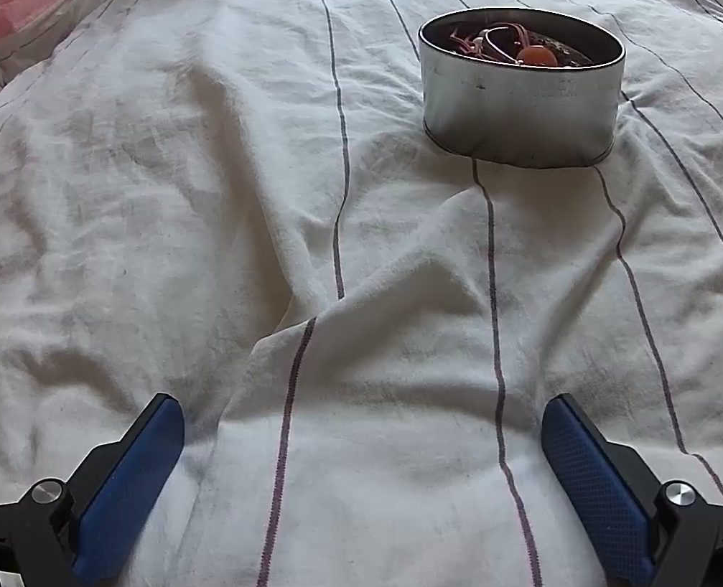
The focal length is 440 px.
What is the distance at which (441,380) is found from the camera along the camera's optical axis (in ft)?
0.373

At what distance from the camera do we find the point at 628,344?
0.113 m

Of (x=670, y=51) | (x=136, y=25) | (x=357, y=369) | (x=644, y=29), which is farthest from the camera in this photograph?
(x=136, y=25)

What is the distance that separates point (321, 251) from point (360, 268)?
1.3 cm

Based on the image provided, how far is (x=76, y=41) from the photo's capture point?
0.368 meters

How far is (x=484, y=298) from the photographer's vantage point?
128 millimetres

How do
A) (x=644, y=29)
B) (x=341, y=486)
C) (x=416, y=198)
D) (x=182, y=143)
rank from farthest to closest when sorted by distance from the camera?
(x=644, y=29), (x=182, y=143), (x=416, y=198), (x=341, y=486)

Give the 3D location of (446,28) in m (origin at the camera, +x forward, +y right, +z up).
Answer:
(0.193, 0.044, 0.134)

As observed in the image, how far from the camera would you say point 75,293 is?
0.129 metres

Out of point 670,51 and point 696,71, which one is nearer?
point 696,71

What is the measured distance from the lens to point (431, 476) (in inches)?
3.75

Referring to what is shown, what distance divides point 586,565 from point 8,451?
0.154m

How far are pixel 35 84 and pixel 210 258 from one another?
353mm

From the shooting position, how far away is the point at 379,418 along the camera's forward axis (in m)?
0.108

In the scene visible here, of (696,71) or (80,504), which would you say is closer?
(80,504)

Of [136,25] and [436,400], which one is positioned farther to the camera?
[136,25]

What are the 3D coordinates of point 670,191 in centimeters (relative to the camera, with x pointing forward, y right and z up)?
(15.0, 13.0, 4.2)

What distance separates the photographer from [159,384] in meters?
0.106

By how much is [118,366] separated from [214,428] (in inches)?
1.40

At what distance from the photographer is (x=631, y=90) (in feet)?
0.633

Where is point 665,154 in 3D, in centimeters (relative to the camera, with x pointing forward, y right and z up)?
(16.2, 14.1, 6.3)

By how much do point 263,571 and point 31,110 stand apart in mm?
309

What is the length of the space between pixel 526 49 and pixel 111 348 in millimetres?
195
